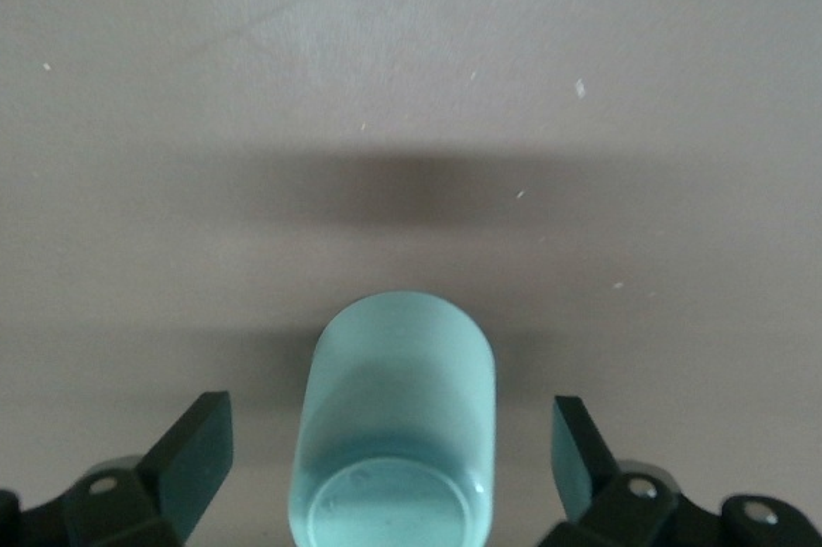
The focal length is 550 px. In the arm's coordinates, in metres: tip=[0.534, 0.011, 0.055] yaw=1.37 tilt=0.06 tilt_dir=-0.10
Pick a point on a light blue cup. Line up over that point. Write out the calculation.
Light blue cup: at (396, 434)
Where the gripper would land: (397, 409)
Error right in the image ≈ 0.001 m
Error up in the image ≈ 0.003 m
Image right, in the arm's axes = (cos(yaw), sin(yaw)) = (cos(1.37), sin(1.37)) = (0.199, 0.980)
Image up, in the arm's axes = (-sin(yaw), cos(yaw)) = (-0.980, 0.199)
Move = error right × image right + error up × image up = 0.001 × (0.199, 0.980) + 0.003 × (-0.980, 0.199) = (-0.003, 0.002) m
New position = tip + move = (0.534, 0.011) + (-0.003, 0.002) = (0.531, 0.013) m
Length of the move = √((-0.003)² + 0.002²) = 0.004 m
Lined up before the move (within 0.02 m)? 0.004 < 0.02, so yes
